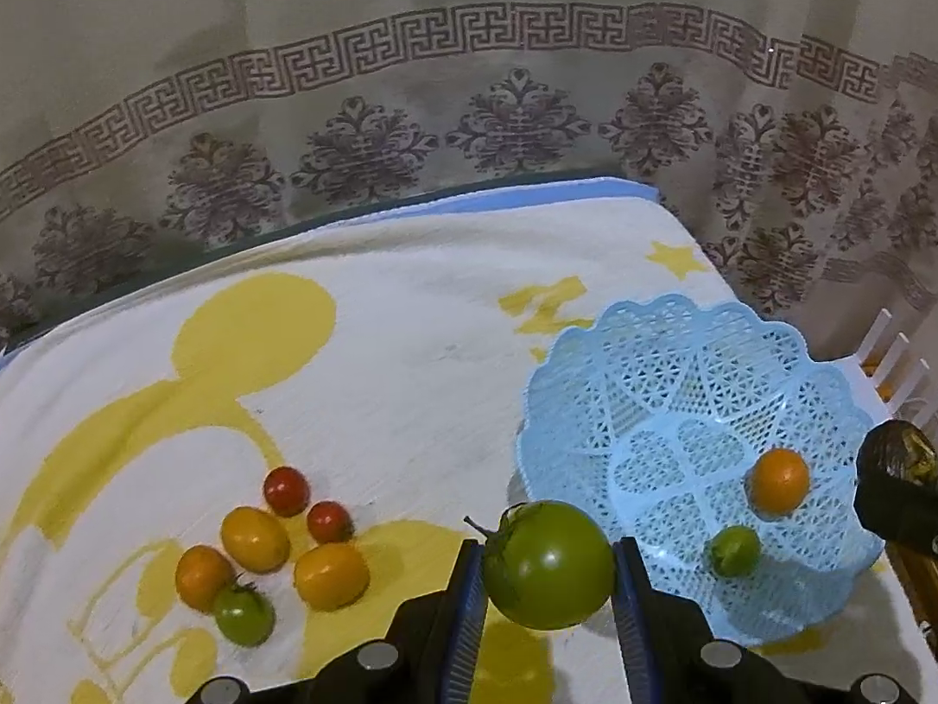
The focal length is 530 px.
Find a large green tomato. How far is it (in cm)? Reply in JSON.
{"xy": [550, 584], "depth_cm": 10.9}
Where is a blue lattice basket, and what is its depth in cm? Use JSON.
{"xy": [641, 320], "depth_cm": 32.7}
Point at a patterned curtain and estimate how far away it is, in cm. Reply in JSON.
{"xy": [468, 135], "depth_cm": 47.6}
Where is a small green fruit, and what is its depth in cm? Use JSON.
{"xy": [733, 551], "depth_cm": 26.6}
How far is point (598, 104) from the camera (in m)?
0.470
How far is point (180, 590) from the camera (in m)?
0.237
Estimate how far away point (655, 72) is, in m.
0.455
